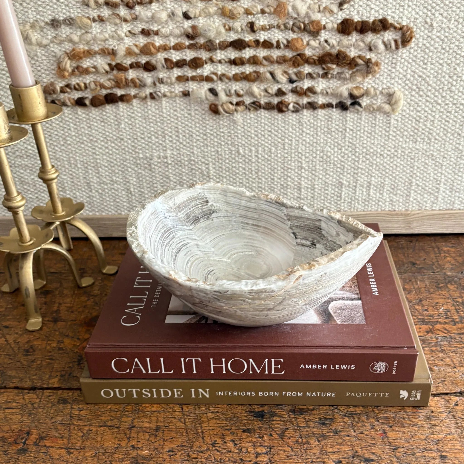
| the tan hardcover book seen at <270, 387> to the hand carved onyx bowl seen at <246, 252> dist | 5 inches. |
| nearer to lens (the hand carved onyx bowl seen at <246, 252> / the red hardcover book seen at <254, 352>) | The red hardcover book. |
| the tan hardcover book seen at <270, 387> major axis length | 11 inches. |
